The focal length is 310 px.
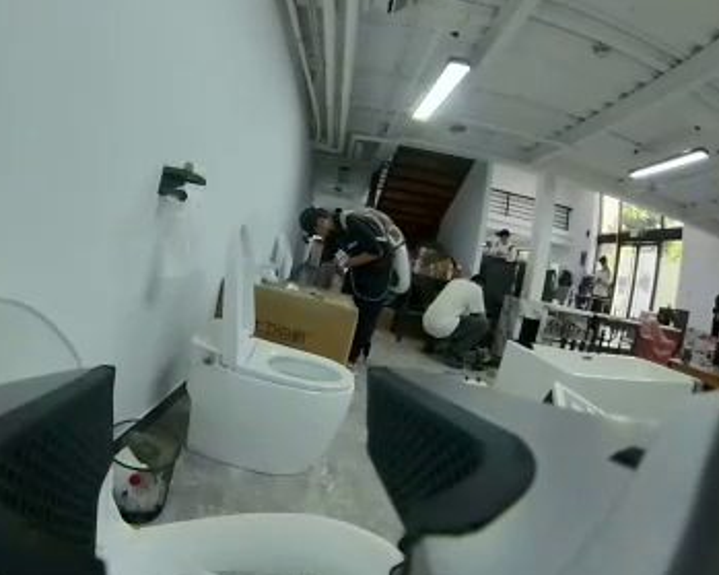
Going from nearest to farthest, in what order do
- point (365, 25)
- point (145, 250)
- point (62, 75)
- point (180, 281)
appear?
1. point (62, 75)
2. point (145, 250)
3. point (180, 281)
4. point (365, 25)

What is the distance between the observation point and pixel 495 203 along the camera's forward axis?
517.5 cm

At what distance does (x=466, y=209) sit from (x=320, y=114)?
267.3cm

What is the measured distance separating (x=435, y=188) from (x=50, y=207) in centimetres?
524.3

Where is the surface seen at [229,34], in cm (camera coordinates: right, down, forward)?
(-47.3, -107.7, 96.6)

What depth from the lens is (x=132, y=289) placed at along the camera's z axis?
31.57 inches

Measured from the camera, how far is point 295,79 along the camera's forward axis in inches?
94.25

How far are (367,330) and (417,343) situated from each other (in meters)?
1.84

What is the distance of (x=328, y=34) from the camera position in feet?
5.89

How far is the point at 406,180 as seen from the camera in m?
5.00

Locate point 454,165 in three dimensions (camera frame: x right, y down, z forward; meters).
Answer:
(1.548, -1.805, 4.810)

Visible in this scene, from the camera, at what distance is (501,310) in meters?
4.59

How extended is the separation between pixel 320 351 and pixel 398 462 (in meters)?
1.78

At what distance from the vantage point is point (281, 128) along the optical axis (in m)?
2.25

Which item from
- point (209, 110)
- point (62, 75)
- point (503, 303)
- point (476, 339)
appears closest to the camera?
point (62, 75)

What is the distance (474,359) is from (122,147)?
3789mm

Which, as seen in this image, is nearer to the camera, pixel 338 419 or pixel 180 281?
pixel 180 281

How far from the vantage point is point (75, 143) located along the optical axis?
413mm

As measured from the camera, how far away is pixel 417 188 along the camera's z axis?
199.87 inches

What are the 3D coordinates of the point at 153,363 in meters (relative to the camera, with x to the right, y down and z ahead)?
(-0.786, 0.345, 1.064)

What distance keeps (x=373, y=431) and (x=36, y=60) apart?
0.71m

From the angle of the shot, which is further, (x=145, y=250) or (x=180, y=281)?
(x=180, y=281)

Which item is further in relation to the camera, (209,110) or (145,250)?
(209,110)
